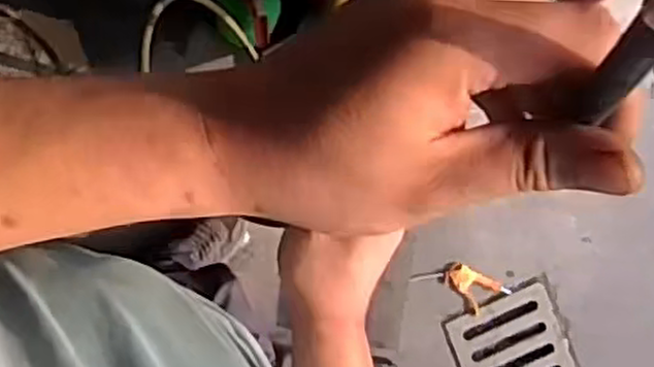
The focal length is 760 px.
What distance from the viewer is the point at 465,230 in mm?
1653

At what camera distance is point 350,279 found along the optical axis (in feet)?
1.621

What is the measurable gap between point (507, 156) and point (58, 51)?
134.4 centimetres

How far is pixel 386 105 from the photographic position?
23.4 centimetres

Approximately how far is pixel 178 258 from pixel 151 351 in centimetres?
100.4

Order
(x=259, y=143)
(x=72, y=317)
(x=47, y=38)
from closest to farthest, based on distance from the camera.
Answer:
1. (x=259, y=143)
2. (x=72, y=317)
3. (x=47, y=38)

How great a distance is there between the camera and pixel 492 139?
0.817 ft

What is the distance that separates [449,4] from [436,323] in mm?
1437

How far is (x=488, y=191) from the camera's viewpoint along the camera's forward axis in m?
0.252

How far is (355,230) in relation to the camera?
0.864 ft

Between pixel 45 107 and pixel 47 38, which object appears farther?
pixel 47 38

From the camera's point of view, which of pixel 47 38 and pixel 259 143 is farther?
pixel 47 38

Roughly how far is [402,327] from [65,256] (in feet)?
3.832

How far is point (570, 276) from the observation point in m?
1.699

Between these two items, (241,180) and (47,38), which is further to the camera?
(47,38)

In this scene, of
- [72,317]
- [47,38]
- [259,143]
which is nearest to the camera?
[259,143]

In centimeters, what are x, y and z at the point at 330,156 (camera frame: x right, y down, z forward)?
(0.1, -0.9, 24.4)

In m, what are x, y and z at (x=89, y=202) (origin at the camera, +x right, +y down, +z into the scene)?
(-0.082, 0.007, 0.262)

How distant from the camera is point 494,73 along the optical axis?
0.235 metres

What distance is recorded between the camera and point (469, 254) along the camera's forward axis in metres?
1.669

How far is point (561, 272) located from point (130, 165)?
5.137 feet

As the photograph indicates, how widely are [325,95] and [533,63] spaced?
6.5 cm

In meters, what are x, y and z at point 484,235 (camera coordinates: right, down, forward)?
(0.338, 0.113, 1.655)
